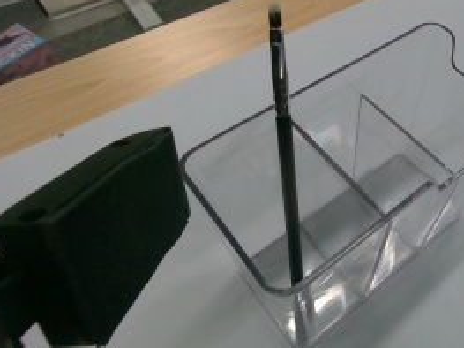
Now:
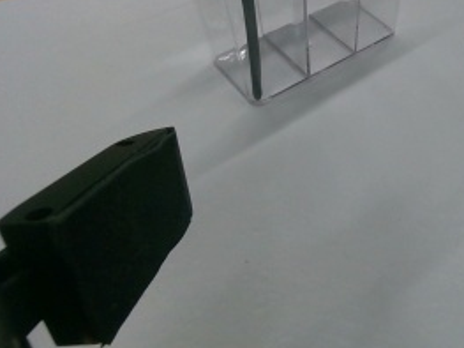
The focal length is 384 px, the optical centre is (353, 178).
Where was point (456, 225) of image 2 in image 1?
out of view
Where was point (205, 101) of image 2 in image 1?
[235, 342]
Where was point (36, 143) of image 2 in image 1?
out of view
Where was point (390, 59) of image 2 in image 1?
[460, 255]
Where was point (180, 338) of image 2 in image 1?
out of view
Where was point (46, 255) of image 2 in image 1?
on the gripper
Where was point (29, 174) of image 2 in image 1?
out of view
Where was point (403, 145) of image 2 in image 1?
out of view
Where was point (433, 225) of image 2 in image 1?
out of view
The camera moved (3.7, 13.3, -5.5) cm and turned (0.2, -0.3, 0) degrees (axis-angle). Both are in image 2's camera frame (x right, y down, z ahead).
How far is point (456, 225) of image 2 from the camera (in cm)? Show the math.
Same point in image 1: out of view, so can't triangulate
Depth ≈ 20.6 cm
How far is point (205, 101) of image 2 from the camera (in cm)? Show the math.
Same point in image 1: (235, 342)
Lens distortion: small
With the camera's turn undone = (235, 342) rotated by (-0.2, 0.3, 0) degrees = (237, 343)
Parallax in y = 343 − 101 = 242 px
Pixels from centre = 343 − 178 = 165 px
Depth = (focal length × move down − pixels from centre × move ahead) / parallax = (384 × 13.3 − 165 × (-5.5)) / 242 = (5107.2 − (-907.5)) / 242 = 6014.7 / 242 = 24.9 cm
